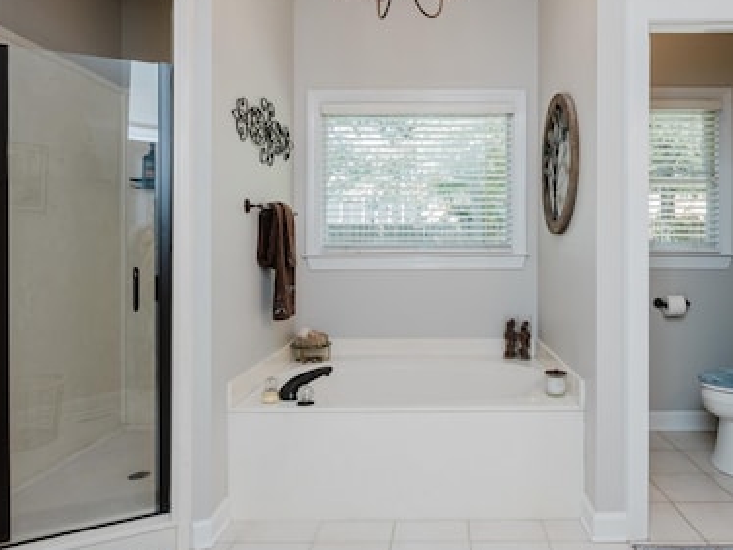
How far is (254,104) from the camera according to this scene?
2649mm

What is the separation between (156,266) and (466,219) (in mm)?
1917

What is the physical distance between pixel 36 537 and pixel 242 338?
102 cm

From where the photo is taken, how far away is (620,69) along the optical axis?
2114 millimetres

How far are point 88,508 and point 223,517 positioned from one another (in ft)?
1.69

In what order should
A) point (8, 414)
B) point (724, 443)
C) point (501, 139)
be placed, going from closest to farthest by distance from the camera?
point (8, 414), point (724, 443), point (501, 139)

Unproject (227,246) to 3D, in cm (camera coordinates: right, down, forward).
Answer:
(-58, -12, 235)

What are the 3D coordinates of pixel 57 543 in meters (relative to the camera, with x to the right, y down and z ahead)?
(-1.09, 0.94, 2.04)

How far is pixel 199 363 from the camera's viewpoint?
2.19 m

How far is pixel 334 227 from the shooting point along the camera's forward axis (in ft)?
11.3

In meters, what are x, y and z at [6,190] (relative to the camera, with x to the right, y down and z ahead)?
(-1.25, -0.30, 1.95)

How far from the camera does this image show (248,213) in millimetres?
2622

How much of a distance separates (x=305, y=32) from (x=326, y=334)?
1848 mm

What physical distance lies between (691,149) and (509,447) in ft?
7.35

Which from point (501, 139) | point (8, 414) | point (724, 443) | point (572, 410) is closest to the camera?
point (8, 414)

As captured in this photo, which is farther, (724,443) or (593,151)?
(724,443)

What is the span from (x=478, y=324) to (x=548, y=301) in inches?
19.4

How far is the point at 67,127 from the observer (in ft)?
6.78

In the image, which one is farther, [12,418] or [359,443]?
[359,443]

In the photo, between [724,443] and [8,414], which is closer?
[8,414]

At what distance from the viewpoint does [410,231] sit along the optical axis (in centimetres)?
343

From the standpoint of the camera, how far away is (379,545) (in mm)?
2242

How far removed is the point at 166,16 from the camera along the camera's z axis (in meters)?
3.33
